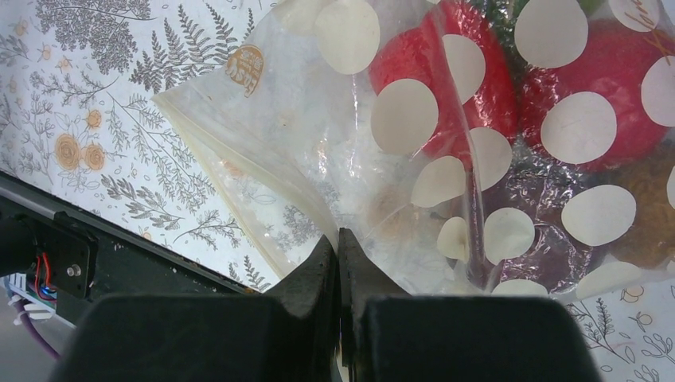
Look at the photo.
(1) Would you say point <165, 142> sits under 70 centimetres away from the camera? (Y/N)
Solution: Y
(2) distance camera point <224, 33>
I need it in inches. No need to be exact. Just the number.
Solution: 11
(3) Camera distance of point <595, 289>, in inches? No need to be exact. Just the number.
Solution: 8
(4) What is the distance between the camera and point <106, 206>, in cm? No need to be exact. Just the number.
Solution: 36
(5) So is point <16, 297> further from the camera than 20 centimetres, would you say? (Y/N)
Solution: Y
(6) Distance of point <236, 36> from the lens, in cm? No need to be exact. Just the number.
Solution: 29
